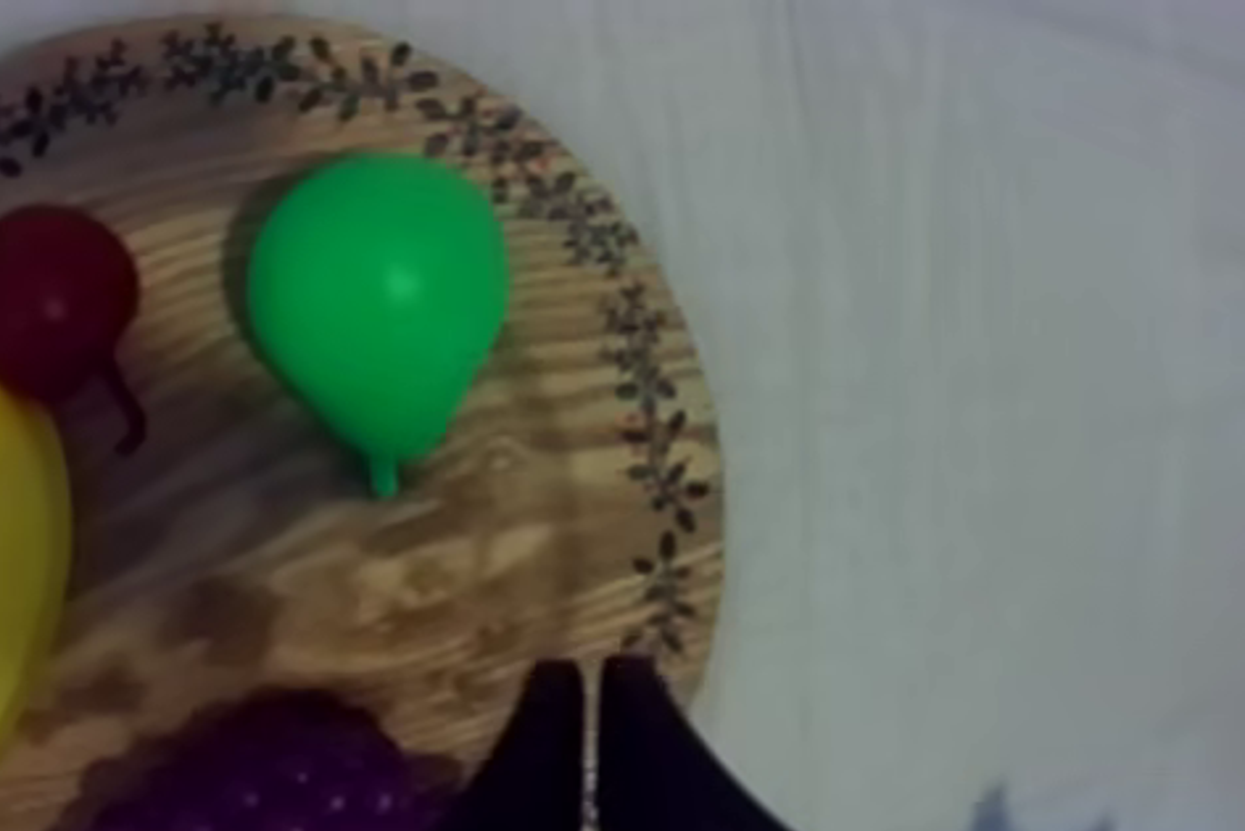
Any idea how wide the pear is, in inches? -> 3 inches
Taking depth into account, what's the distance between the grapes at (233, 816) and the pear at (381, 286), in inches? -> 6 inches
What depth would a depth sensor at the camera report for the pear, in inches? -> 9 inches
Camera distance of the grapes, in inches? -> 10 inches
